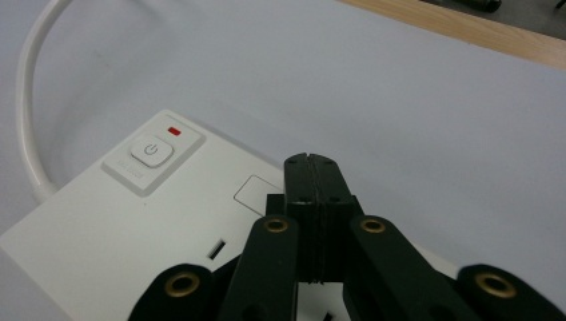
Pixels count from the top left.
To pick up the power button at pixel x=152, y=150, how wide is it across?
The power button at pixel x=152, y=150 has a width of 1.3 centimetres.
